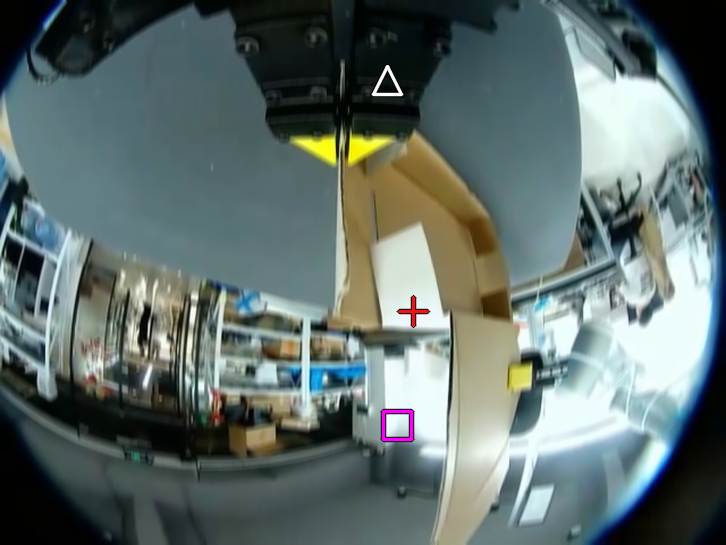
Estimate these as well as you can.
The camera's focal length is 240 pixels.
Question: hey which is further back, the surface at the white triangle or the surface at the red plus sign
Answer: The surface at the red plus sign.

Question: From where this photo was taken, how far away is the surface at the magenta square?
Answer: 305.1 centimetres.

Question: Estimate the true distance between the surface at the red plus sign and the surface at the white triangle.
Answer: 10.1 centimetres.

